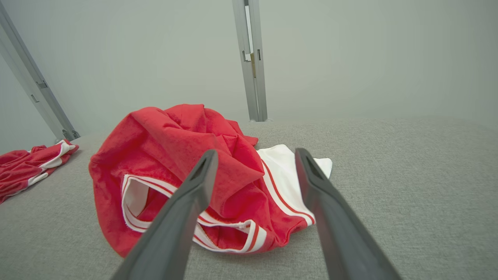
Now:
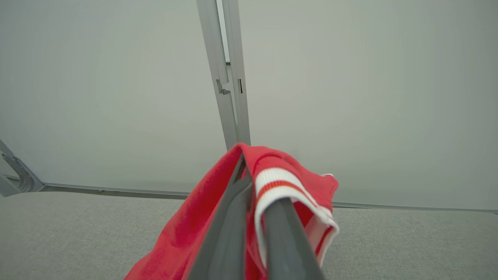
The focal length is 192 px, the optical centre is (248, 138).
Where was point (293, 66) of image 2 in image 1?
[295, 36]
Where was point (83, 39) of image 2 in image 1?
[151, 26]
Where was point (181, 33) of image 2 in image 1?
[219, 18]
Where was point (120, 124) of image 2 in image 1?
[169, 91]
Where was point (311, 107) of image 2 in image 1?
[310, 67]
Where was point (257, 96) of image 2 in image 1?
[271, 61]
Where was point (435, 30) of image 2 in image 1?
out of view
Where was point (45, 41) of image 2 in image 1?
[122, 28]
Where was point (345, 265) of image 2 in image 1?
[330, 129]
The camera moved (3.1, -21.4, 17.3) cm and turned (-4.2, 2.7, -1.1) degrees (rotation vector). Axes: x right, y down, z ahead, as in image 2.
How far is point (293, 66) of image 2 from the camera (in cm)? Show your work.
In image 1: (295, 36)
Lens distortion: small
Corrected for the turn = (295, 36) rotated by (4.2, -2.7, 1.1) degrees = (289, 19)
Shift in y = 19 - 66 = -47 px
Pixels from centre = 19 - 138 = -119 px
Depth = (focal length * move down - pixels from centre * move ahead) / shift = (192 * (-21.4) - (-119) * 17.3) / (-47) = (-4108.8 - (-2058.7)) / (-47) = -2050.1 / (-47) = 43.6 cm
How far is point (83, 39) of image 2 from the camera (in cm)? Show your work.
In image 1: (151, 26)
Lens distortion: too large to triangulate
Estimated depth ≈ 44.9 cm
